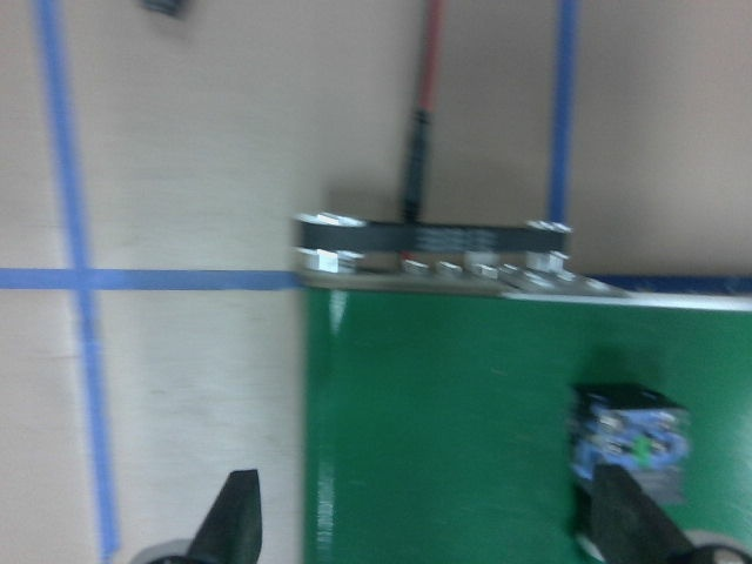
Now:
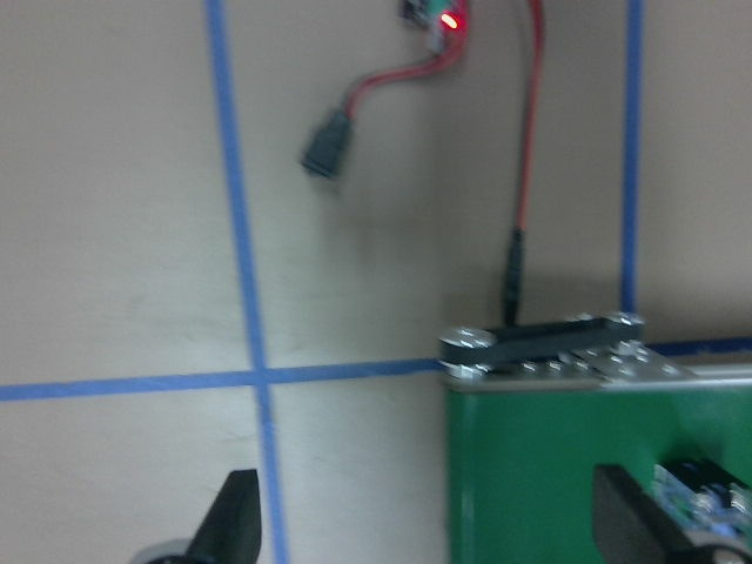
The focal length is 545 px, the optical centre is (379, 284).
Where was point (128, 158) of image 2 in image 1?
out of view
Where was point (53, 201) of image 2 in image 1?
out of view
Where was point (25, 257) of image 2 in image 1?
out of view
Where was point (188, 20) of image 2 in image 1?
out of view
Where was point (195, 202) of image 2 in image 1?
out of view
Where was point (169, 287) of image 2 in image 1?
out of view
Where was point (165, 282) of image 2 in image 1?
out of view
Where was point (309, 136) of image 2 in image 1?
out of view
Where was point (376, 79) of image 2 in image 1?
out of view
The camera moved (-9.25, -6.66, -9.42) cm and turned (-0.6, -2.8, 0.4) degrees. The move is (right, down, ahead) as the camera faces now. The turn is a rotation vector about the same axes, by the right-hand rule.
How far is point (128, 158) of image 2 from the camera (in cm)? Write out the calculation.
Same point in image 1: out of view, so can't triangulate
Estimated depth ≈ 31.0 cm
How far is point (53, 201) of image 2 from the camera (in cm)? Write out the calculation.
Same point in image 1: out of view, so can't triangulate
Estimated depth ≈ 31.2 cm
